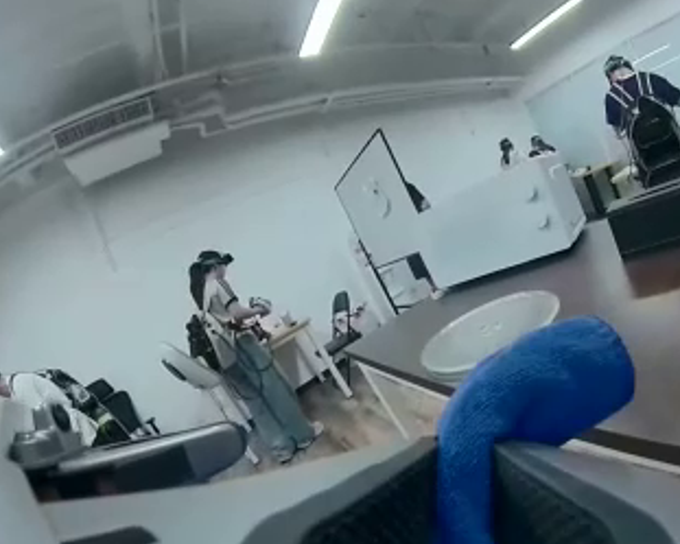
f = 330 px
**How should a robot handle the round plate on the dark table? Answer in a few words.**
Grip gently by the rim.

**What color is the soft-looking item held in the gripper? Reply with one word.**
Blue

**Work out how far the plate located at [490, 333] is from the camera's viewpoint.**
Seen from the camera, the plate located at [490, 333] lies at a depth of 49 cm.

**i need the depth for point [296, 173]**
Measured from the camera, point [296, 173] is 390 cm away.

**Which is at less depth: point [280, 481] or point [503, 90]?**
Of point [280, 481] and point [503, 90], nearest the camera position is point [280, 481].

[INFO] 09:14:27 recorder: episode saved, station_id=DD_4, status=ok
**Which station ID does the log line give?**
The station ID in the log is DD_4.

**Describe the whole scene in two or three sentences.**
A tilted view shows a room with white walls, ceiling lights and several people, some of them wearing headgear and backpacks. A round plate sits on a dark tabletop, and a blue cloth-like item is in the gripper in the foreground. There are also chairs, a small table and a large white board or panel in a dark frame.

